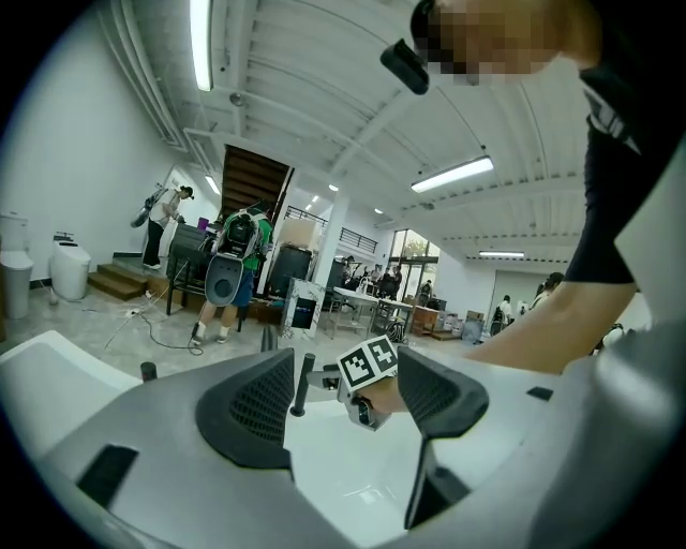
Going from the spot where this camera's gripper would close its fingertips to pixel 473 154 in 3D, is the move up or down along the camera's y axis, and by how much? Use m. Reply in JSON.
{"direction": "up", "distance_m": 1.570}

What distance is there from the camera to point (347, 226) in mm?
4728

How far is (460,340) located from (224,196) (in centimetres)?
753.1

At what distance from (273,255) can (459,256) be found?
572.8cm

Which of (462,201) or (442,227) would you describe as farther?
(442,227)

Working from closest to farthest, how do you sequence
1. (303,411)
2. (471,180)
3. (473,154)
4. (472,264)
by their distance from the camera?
(303,411) → (473,154) → (471,180) → (472,264)

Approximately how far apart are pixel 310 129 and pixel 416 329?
4.877 meters

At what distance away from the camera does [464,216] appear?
2910 mm

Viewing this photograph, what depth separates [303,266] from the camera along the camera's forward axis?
2.819 meters

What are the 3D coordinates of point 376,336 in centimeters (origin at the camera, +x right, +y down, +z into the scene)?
(64.0, 132.4, 323.1)

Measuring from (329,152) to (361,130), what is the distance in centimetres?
75.7

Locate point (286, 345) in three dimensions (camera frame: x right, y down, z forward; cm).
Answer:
(-74.0, 91.0, 185.6)

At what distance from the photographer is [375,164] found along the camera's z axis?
2338 mm

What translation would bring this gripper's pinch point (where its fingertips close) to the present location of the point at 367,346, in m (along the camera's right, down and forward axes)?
(0.026, 0.067, 0.139)

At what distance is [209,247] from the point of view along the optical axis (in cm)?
200.8

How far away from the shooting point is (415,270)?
16.907ft

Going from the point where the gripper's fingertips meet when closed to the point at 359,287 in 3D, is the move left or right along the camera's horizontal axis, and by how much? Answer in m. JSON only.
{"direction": "right", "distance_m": 0.247}

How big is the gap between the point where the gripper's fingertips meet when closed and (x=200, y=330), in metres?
1.865

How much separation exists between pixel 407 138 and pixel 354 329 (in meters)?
3.424

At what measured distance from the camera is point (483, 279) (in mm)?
4672

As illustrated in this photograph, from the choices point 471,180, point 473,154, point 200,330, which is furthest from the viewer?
point 471,180

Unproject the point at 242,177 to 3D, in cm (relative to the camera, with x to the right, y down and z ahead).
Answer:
(-209.8, -194.4, 268.5)

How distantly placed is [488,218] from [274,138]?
4260mm

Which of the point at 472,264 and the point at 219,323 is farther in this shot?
the point at 472,264

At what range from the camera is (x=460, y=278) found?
17.386 ft

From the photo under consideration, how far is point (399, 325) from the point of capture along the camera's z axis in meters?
3.087

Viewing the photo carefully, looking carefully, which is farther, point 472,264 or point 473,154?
point 472,264
